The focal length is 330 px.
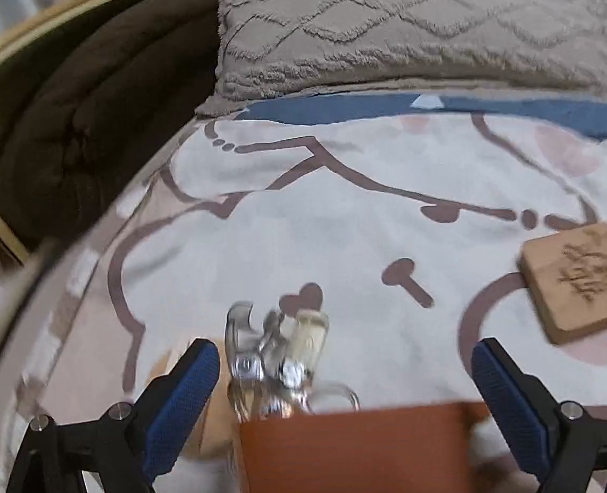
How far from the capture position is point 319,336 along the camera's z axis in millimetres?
169

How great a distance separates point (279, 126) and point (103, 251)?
0.649 feet

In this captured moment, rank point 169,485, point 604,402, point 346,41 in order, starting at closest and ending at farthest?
point 604,402
point 169,485
point 346,41

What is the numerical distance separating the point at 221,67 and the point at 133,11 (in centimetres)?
19.1

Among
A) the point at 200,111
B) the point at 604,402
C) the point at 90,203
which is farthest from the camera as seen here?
the point at 200,111

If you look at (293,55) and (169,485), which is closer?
(169,485)

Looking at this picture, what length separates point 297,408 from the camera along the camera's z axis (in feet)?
0.457

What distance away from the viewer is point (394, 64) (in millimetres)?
374

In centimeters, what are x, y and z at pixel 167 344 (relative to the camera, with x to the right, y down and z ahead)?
(-8.7, 6.1, 18.7)

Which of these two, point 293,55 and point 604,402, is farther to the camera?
point 293,55

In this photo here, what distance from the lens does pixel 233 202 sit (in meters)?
0.258

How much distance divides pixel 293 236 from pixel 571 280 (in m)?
0.175

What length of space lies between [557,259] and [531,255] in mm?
17

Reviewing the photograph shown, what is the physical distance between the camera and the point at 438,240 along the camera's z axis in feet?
0.607

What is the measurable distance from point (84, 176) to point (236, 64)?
283mm

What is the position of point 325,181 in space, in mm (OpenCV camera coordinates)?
(16, -51, 251)

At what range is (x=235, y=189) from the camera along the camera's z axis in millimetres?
270

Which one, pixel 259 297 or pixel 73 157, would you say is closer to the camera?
pixel 259 297

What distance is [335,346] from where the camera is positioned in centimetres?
16.3

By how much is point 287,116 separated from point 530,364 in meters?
0.307

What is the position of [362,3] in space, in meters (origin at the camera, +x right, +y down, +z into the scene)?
(0.070, -0.340, 0.360)

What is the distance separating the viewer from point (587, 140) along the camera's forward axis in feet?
0.634

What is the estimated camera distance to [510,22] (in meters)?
0.292
